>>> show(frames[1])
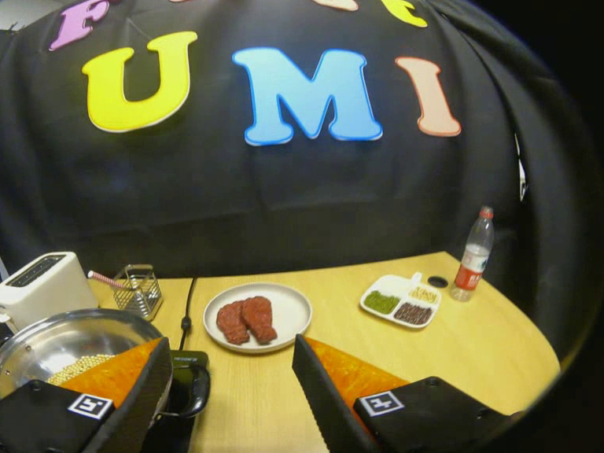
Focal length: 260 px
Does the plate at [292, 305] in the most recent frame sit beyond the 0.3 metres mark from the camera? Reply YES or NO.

YES

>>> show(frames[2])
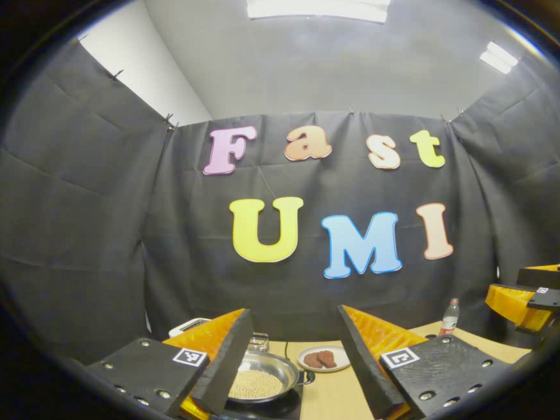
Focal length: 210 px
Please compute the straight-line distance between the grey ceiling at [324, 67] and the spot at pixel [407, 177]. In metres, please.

approximately 1.889 metres

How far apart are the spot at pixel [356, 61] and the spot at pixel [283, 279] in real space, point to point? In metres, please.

approximately 2.522 metres

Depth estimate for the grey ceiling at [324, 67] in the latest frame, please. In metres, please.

approximately 1.796 metres

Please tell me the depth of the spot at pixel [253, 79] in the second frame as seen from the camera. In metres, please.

approximately 2.051 metres

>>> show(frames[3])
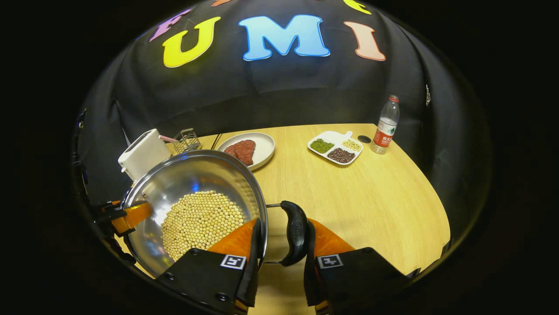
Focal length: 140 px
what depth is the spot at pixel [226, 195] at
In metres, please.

approximately 0.214 metres

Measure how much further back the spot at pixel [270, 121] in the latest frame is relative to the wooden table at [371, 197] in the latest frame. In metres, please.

approximately 0.333 metres

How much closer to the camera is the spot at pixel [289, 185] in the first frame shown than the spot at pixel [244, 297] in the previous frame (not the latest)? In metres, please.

0.277 metres

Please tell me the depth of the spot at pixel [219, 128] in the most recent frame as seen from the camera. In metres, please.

approximately 0.626 metres

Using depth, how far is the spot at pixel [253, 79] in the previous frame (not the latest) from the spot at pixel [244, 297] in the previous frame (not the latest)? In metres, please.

approximately 2.571 metres

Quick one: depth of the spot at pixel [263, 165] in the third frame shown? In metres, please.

approximately 0.417 metres

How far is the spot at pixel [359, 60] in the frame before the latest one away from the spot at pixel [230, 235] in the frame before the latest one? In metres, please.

approximately 2.415 metres

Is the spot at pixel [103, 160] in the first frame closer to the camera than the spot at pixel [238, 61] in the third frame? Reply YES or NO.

NO

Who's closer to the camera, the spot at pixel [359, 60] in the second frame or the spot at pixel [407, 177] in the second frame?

the spot at pixel [407, 177] in the second frame

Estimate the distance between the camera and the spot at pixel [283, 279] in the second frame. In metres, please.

approximately 0.893 metres

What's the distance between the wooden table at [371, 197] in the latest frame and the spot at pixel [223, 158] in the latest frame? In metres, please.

approximately 0.332 metres

